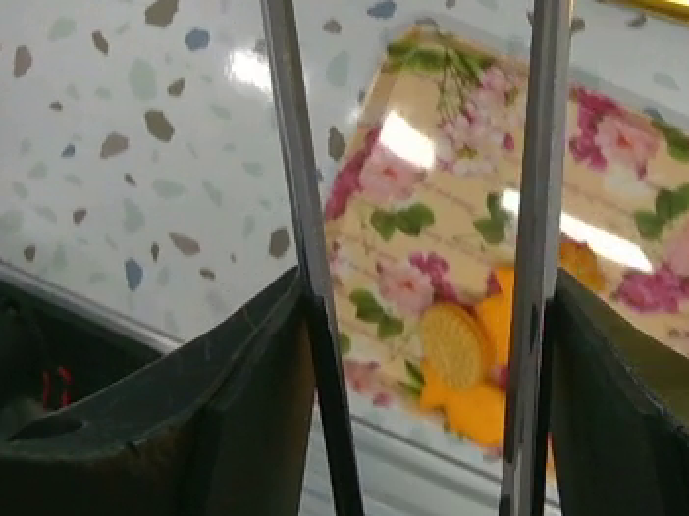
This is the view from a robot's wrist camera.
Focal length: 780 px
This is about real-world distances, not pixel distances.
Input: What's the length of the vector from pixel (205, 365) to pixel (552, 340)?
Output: 6.2cm.
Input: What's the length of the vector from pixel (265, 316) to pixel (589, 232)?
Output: 31.7cm.
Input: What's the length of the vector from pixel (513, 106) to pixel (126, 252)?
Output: 25.8cm.
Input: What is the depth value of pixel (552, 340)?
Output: 13.1cm.
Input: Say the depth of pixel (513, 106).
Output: 39.1cm.
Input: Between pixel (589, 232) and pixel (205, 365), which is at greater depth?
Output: Pixel (589, 232).
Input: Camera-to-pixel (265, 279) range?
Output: 47.6cm.
